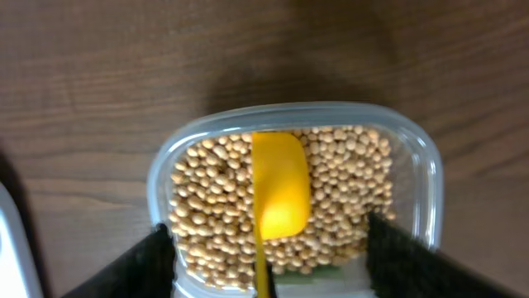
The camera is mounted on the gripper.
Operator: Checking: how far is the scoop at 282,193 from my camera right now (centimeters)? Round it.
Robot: 14 cm
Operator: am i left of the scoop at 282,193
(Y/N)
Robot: Y
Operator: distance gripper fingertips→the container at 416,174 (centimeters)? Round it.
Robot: 10 cm
